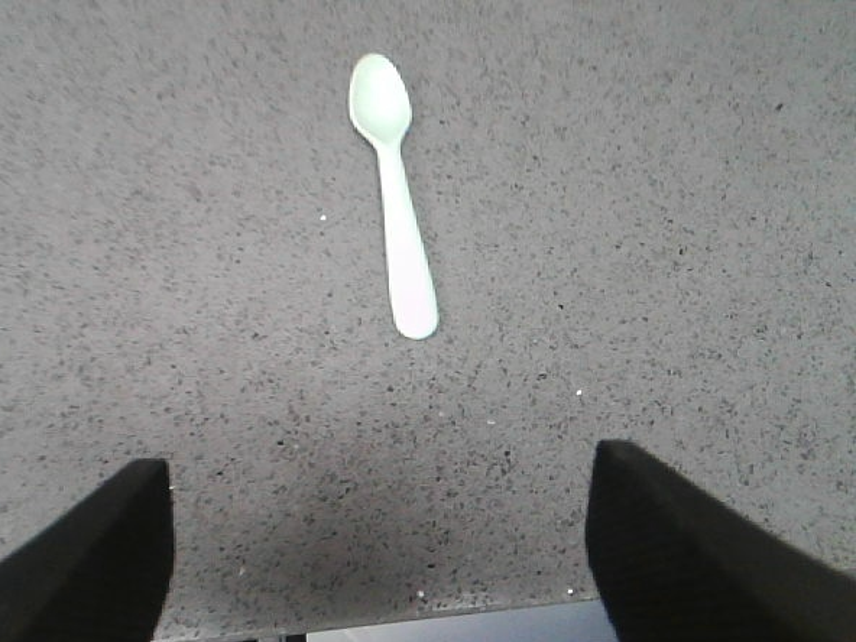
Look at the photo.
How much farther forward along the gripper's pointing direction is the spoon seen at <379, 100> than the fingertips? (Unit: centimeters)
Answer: 28.5cm
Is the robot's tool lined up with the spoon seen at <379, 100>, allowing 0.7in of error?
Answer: No
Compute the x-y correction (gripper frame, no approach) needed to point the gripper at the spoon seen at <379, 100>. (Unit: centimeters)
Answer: Right 0.6cm; up 3.9cm
